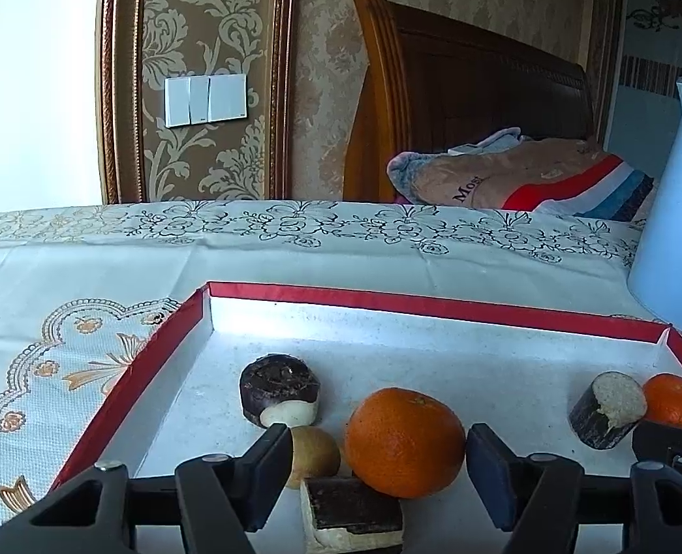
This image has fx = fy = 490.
camera-to-spot at 429,507 distance ... 0.196 meters
the spot at 303,268 camera range ... 0.409 meters
the spot at 284,343-the spot at 534,42 closer to camera ... The spot at 284,343
the spot at 191,209 vs the spot at 532,380 nearer ... The spot at 532,380
distance from camera to the spot at 653,75 ... 2.828 meters
